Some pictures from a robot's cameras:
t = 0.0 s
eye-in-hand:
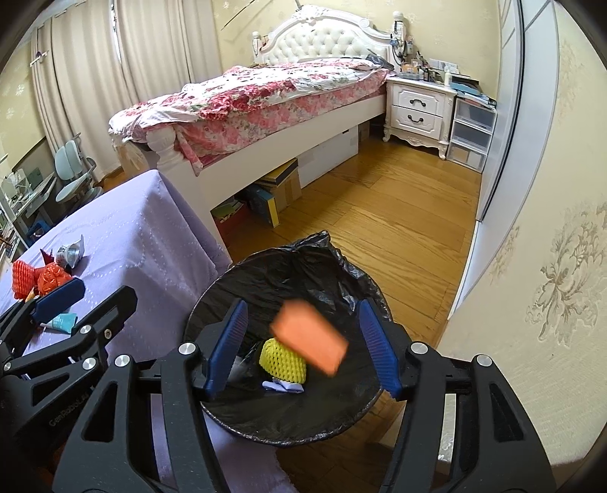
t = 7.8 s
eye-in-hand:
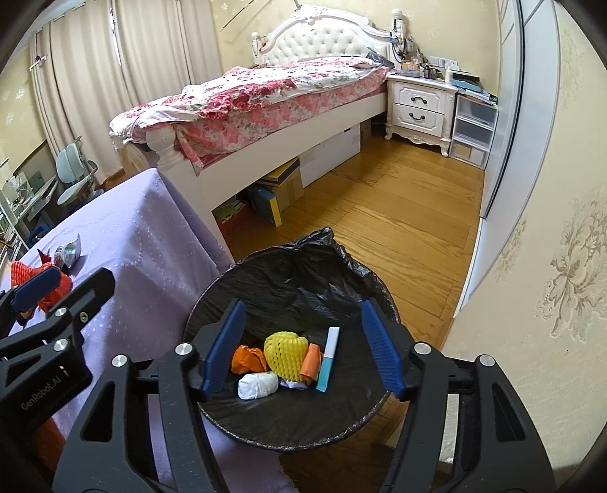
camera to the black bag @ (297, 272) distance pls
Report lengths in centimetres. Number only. 34
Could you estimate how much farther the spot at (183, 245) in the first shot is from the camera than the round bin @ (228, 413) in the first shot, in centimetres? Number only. 15
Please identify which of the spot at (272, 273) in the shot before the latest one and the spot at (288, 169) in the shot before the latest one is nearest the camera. spot at (272, 273) in the shot before the latest one
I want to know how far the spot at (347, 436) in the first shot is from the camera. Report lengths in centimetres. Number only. 49
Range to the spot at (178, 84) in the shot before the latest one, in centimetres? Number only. 210
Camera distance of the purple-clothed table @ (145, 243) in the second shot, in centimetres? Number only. 23
